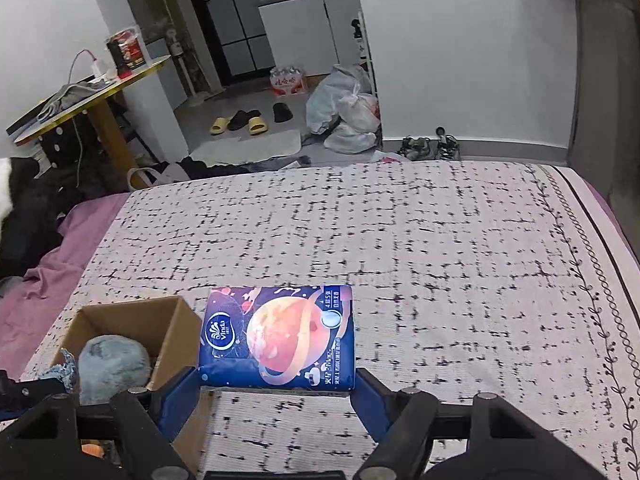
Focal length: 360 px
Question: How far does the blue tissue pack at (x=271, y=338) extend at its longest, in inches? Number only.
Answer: 2.4

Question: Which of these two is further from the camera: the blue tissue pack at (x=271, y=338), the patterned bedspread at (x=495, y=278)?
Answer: patterned bedspread

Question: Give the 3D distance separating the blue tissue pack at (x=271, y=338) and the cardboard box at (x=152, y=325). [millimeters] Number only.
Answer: 250

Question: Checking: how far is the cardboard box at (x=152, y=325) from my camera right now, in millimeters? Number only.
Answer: 352

